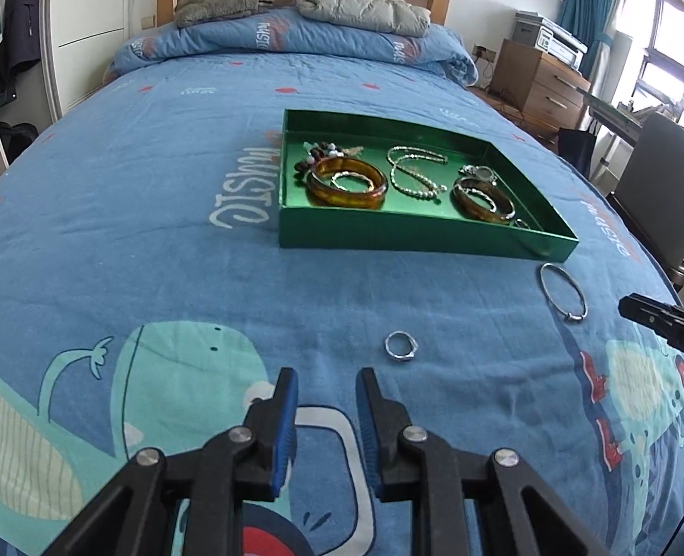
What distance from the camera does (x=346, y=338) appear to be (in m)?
0.182

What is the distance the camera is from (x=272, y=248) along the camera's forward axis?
0.216 metres

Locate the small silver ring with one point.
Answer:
(400,346)

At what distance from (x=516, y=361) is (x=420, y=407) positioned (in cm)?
8.4

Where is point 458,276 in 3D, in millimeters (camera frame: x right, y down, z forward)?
(90, -2, 227)

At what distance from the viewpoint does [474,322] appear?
202 millimetres

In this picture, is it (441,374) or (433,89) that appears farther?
(433,89)

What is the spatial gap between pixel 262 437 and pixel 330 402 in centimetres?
8.6

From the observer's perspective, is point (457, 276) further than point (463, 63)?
No

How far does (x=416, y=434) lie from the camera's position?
0.247 feet

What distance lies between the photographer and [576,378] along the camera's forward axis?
0.182m

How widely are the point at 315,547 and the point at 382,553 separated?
0.034 meters

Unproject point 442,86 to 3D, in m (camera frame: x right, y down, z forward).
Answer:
(0.369, -0.697, 0.919)

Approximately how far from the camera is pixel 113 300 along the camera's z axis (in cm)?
16.9

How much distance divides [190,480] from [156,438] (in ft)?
0.307

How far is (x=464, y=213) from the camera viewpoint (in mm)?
290

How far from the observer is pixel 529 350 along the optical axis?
19.3 cm
